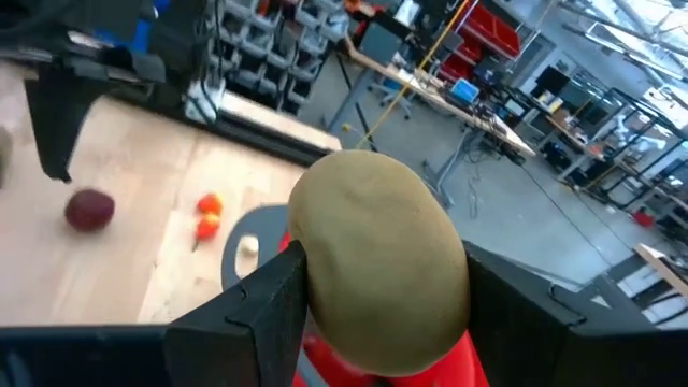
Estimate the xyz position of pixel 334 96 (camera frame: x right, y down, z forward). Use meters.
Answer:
(-0.103, -0.985, 3.454)

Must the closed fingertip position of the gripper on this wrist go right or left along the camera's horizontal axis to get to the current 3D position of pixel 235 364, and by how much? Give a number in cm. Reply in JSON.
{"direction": "left", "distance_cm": 2.7}

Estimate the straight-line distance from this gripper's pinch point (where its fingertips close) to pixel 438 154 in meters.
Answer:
4.104

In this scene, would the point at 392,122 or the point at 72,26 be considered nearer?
the point at 72,26

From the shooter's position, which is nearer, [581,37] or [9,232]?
[9,232]

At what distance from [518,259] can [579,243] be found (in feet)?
6.385

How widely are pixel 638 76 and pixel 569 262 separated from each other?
10.539ft

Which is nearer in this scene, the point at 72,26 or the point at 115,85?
the point at 72,26

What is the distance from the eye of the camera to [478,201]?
3610mm

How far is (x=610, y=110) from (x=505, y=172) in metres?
1.938

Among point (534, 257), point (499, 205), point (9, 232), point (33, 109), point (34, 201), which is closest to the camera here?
point (33, 109)

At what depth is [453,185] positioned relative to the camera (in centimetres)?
356.0

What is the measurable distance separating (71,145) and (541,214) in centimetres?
498.3

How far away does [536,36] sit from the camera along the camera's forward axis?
16.757 ft

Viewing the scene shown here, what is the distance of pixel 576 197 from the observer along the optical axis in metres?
5.652

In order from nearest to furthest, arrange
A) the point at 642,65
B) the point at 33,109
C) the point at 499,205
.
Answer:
the point at 33,109
the point at 499,205
the point at 642,65

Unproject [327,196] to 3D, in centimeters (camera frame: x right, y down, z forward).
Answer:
(-0.5, 0.0, 9.9)

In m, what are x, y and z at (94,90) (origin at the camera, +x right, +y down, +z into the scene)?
(-0.172, -0.071, 0.234)

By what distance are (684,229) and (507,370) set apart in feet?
22.213

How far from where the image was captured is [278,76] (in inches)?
89.64

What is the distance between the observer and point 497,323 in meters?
0.078

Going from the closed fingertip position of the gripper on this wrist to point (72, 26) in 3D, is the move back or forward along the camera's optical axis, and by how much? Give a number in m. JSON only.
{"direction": "forward", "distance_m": 0.103}

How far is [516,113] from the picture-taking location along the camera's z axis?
17.986 feet

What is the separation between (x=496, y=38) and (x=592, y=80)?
169.1cm

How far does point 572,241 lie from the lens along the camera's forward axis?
14.122 ft

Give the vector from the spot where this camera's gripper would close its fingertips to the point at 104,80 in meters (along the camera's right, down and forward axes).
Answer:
(-0.180, -0.099, 0.132)

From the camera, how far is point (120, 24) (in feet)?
0.627
